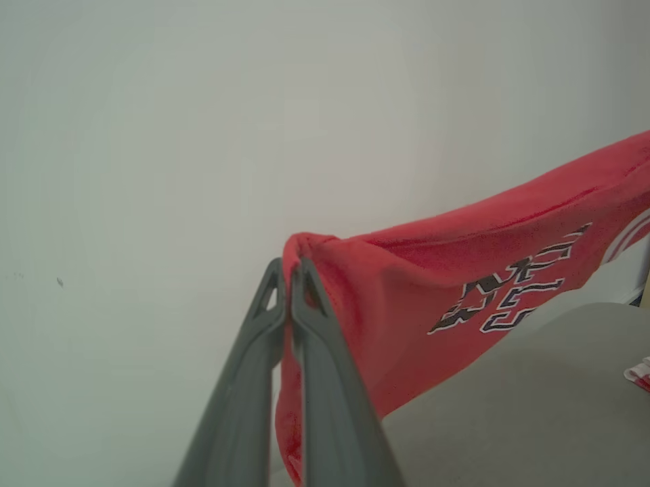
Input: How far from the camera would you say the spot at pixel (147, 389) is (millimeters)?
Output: 314
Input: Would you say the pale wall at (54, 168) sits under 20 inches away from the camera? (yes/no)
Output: yes
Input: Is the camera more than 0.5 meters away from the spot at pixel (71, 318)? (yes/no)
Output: no
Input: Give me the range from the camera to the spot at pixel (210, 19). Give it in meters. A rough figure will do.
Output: 0.28
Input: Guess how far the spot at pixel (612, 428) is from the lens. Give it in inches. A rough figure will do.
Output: 15
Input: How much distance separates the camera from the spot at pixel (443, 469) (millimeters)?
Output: 348
